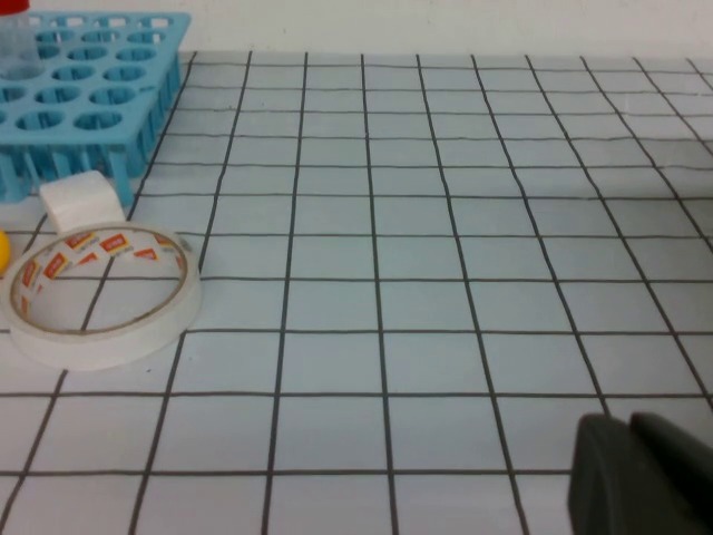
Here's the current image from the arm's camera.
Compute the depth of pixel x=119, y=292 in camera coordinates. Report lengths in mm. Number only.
318
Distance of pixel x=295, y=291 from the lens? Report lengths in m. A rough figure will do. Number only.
0.33
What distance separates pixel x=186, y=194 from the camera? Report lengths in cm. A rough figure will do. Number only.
38
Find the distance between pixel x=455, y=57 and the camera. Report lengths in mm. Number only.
542
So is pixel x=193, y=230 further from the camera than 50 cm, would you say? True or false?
False.
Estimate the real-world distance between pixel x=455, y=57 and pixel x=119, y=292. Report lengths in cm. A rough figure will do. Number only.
35
